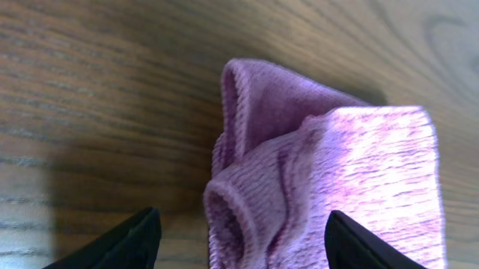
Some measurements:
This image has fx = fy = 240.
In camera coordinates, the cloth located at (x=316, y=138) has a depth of 9.8 cm.
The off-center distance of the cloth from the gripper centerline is 3.1 cm to the right.
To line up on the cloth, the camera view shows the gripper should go up.
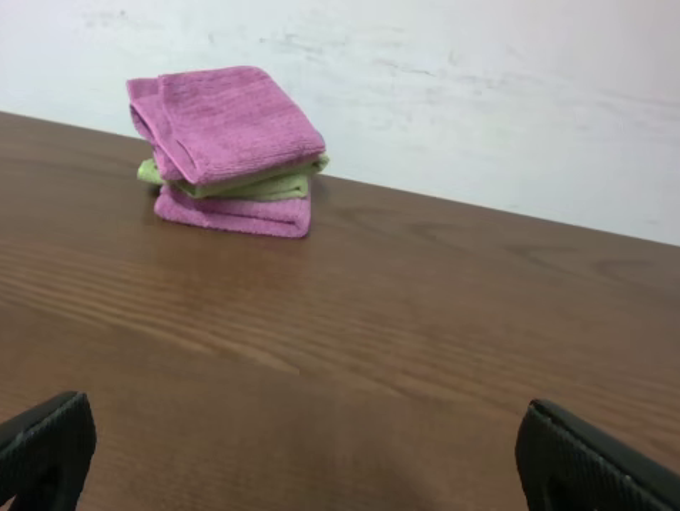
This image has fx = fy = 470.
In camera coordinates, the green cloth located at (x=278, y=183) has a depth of 47.8 cm.
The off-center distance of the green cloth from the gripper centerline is 2.7 cm to the left.
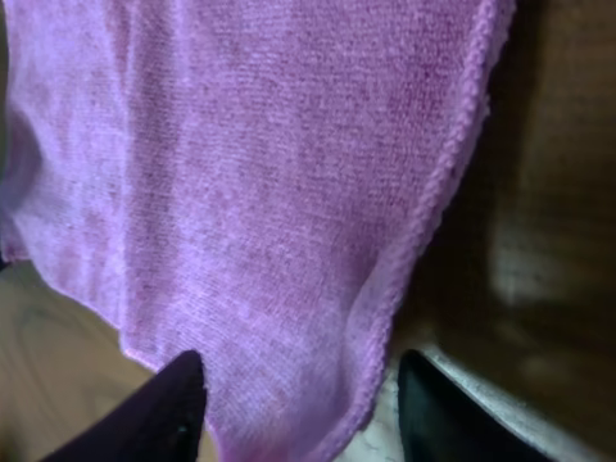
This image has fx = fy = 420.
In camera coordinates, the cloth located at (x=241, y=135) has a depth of 13.6 cm.
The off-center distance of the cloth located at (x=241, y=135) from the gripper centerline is 1.8 cm to the left.
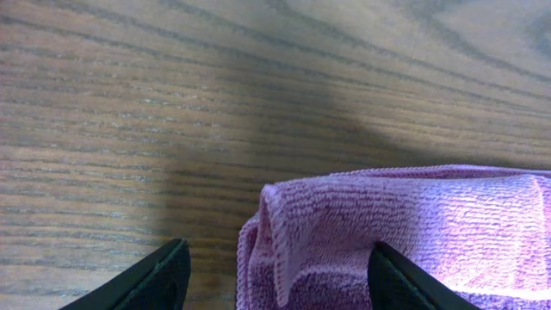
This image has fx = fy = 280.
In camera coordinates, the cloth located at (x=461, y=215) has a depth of 11.2 cm.
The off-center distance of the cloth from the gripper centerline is 7.5 cm to the right.
